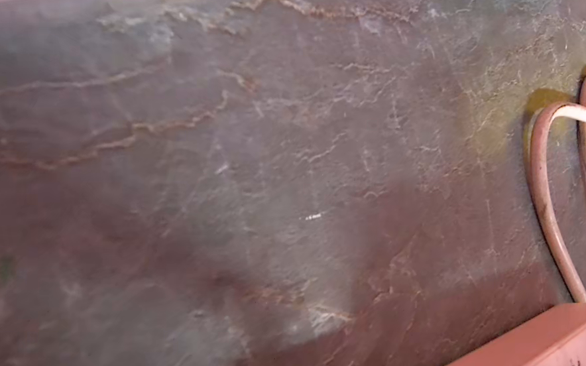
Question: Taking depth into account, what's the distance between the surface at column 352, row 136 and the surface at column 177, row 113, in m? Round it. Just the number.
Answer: 0.06

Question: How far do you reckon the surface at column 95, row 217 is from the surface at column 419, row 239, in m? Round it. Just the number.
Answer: 0.11

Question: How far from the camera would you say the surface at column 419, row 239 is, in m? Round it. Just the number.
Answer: 0.16

